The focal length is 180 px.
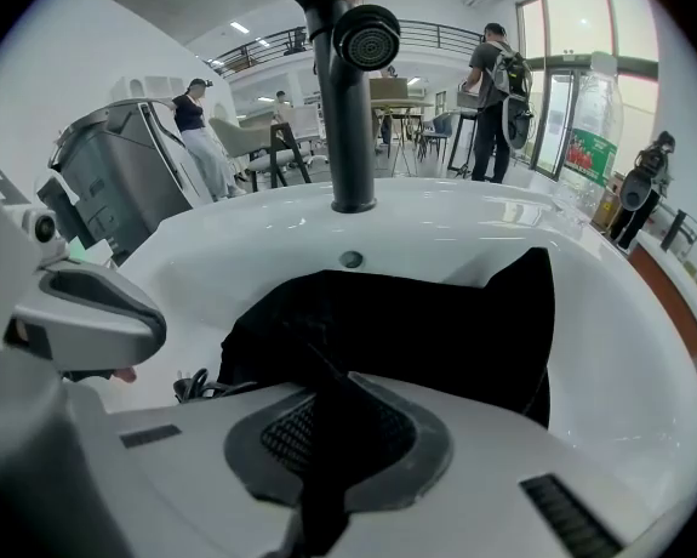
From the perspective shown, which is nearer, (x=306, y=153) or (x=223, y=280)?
(x=223, y=280)

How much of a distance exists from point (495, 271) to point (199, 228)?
1.091 feet

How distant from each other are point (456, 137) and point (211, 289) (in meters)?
2.686

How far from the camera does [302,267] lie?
0.160 metres

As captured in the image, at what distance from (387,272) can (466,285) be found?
0.078 m

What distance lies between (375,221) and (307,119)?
2992mm

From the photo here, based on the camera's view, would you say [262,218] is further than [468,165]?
No

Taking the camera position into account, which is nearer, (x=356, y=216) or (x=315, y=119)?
(x=356, y=216)

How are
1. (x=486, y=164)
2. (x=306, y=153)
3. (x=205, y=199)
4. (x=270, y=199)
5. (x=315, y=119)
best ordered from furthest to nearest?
(x=306, y=153)
(x=315, y=119)
(x=486, y=164)
(x=205, y=199)
(x=270, y=199)

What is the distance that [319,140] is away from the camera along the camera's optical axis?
2.329 m

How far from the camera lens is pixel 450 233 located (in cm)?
14.3

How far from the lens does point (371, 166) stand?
145mm

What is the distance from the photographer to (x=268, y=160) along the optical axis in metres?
0.920

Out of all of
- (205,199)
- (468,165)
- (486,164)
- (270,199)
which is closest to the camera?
(270,199)

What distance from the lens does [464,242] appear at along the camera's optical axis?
0.141 m

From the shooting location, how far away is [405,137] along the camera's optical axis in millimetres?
2691

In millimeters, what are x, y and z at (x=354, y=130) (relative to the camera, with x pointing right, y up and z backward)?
(5, 115, -119)

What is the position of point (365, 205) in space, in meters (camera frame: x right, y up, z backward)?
(0.016, 0.068, -0.163)

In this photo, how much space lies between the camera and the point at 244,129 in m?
0.694

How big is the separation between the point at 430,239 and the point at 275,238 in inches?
5.30

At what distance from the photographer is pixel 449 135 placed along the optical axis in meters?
2.020

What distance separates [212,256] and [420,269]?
0.202 metres

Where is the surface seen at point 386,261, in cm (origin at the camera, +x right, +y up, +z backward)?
(3.2, 1.5, -15.1)
